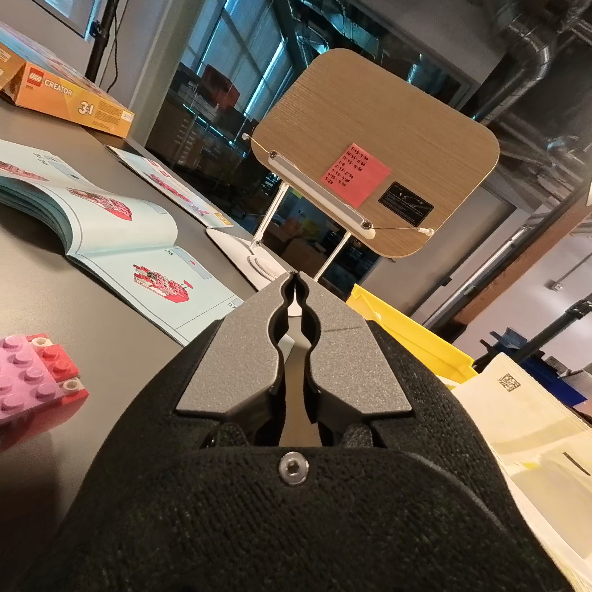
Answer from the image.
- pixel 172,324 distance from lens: 0.21 meters
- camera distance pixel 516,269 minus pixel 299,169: 1.96 meters
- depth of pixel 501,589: 0.04 meters
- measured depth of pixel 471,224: 3.53 meters
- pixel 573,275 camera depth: 3.72 meters
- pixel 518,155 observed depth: 2.78 meters
